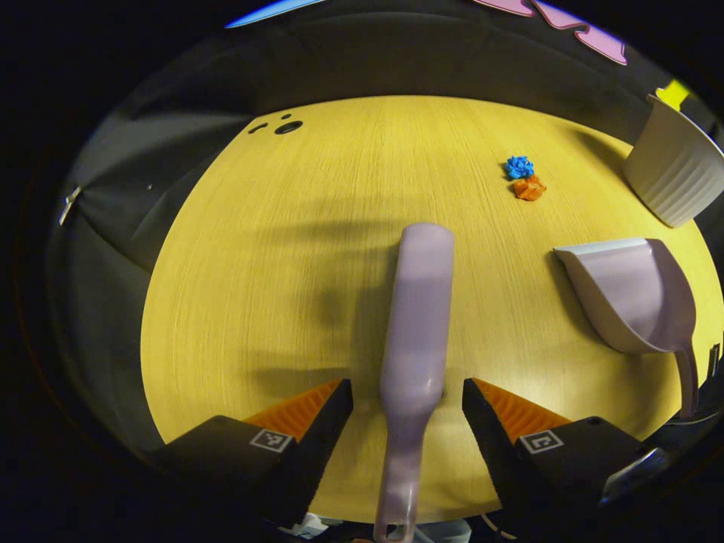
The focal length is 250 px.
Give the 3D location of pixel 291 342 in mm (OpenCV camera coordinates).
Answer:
(-59, 65, 184)

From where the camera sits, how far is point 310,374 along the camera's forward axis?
17.0 centimetres

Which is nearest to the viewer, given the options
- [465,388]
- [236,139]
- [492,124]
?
[465,388]

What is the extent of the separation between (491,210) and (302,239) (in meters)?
0.188

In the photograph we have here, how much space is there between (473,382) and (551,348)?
9.2 centimetres

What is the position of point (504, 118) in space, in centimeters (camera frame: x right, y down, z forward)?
(23.3, -31.5, 28.9)

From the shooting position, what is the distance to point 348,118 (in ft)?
1.074

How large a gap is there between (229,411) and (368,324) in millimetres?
166

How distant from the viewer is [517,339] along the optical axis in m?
0.153

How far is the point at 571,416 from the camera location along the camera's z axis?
10.7cm

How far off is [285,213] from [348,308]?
0.139 m

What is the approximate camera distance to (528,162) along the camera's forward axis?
0.206 meters

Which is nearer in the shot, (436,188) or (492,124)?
(436,188)

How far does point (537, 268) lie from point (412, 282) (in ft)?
0.430

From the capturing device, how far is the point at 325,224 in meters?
0.230

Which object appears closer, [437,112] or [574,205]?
[574,205]

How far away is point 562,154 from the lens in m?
0.235

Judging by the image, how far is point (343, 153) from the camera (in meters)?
0.279

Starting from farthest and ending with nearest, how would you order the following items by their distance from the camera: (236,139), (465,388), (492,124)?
(236,139)
(492,124)
(465,388)

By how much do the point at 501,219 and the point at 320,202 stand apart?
187 mm

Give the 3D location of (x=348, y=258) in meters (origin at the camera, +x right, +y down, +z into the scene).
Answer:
(-0.012, -0.013, 0.209)

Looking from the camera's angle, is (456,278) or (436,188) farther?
(436,188)

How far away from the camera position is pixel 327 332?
0.183 meters
